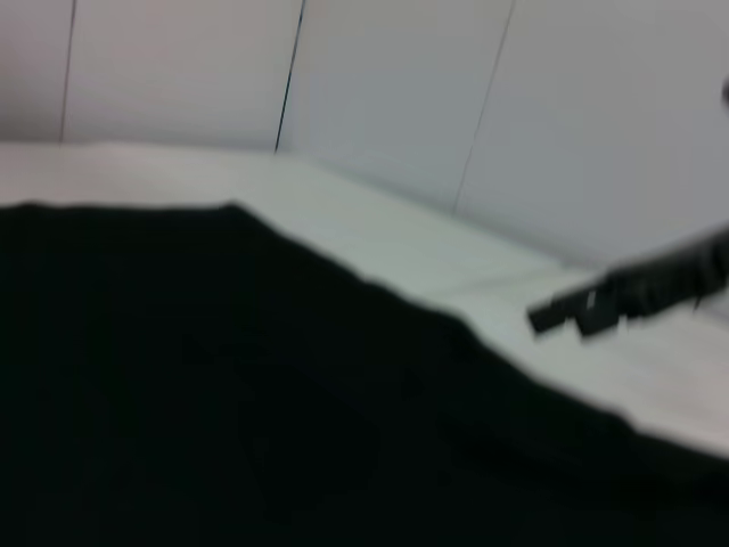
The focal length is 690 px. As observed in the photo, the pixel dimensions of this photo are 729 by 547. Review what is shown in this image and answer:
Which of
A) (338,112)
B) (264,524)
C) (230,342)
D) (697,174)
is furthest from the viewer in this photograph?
(338,112)

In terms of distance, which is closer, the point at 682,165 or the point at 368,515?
the point at 368,515

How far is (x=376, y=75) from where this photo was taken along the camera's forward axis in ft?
3.760

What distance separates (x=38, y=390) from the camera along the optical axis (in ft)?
1.319

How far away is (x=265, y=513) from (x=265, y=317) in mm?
234

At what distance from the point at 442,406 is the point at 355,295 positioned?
0.189m

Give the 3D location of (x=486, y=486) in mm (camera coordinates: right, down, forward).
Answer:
(77, 125, 416)

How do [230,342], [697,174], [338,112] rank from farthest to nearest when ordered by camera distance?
[338,112], [697,174], [230,342]

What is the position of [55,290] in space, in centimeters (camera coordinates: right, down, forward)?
(-22.4, 1.0, 52.1)

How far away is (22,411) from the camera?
38.1 cm

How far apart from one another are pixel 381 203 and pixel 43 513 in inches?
32.39

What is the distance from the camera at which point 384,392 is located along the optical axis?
493 mm

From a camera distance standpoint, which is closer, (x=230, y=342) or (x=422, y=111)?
(x=230, y=342)

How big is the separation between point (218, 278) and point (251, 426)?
22.3 cm

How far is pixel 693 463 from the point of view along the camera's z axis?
0.495 meters

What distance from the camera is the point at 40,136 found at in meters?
0.933

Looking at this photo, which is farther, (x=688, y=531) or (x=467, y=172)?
(x=467, y=172)

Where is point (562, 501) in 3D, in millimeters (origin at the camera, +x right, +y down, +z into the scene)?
(122, 135, 418)

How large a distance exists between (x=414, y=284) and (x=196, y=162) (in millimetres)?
439

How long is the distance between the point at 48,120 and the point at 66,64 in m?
0.077

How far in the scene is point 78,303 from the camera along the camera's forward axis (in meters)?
0.508

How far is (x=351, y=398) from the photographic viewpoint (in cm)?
47.6

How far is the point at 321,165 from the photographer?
1.232 meters
